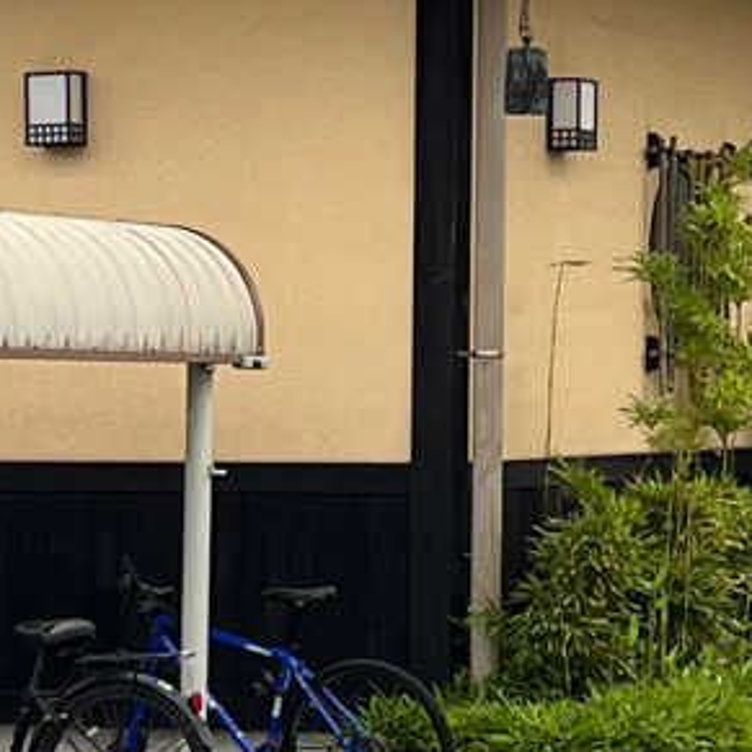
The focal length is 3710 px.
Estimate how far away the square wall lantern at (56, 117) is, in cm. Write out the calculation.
Edge pixels: (56, 68), (56, 155)
Physical size ≈ 35.9 cm
Size in the image = 155 - 68 = 87 px
Depth = focal length · physical size / size in the image = 3710 · 35.9 / 87 = 1530.9 cm
